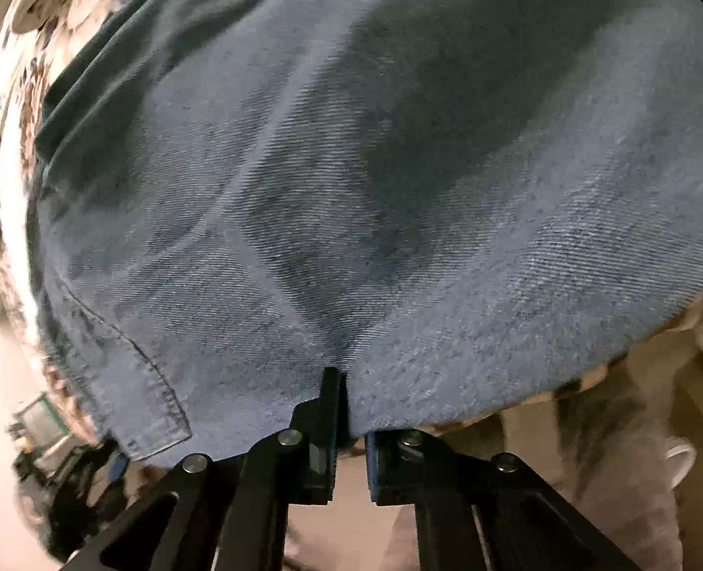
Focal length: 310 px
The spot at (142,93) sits 3.6 inches from the camera.
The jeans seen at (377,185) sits 3.2 inches from the camera.
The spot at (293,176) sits 3.4 inches from the camera.
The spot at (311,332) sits 4.0 inches from the camera.
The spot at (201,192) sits 3.9 inches from the camera.
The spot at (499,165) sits 2.8 inches from the camera.
